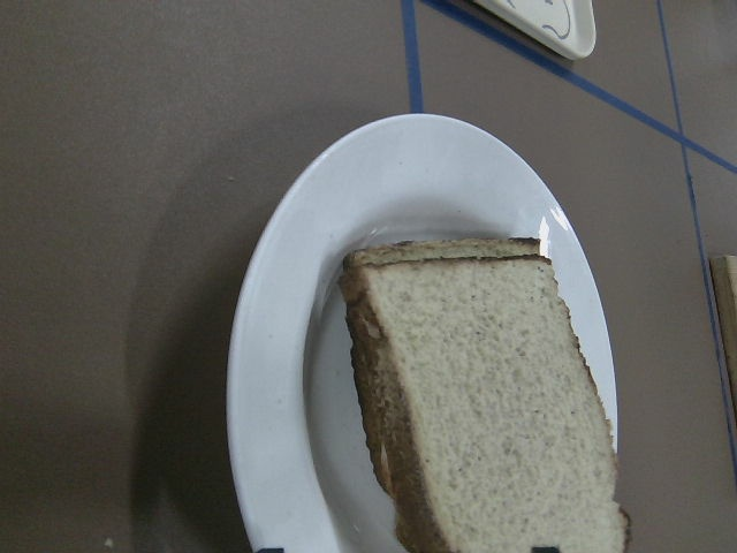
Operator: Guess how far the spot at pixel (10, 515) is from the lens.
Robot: 14.0 cm
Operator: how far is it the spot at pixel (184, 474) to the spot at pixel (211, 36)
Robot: 15.7 cm
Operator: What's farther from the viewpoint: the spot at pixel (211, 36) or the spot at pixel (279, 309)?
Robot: The spot at pixel (211, 36)
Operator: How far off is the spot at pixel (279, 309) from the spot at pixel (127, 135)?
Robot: 7.8 cm
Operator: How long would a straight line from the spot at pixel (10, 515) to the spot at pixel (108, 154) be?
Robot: 10.7 cm
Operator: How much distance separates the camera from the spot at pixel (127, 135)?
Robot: 17.6 cm
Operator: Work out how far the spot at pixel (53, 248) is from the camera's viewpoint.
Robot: 15.6 cm
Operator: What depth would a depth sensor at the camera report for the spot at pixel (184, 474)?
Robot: 17.1 cm
